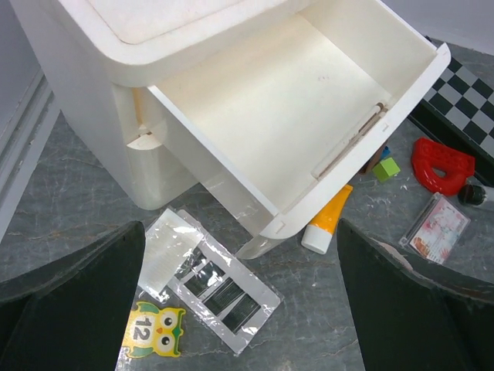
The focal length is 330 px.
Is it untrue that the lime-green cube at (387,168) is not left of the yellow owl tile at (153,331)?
no
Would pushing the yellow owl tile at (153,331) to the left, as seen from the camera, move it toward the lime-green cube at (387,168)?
no
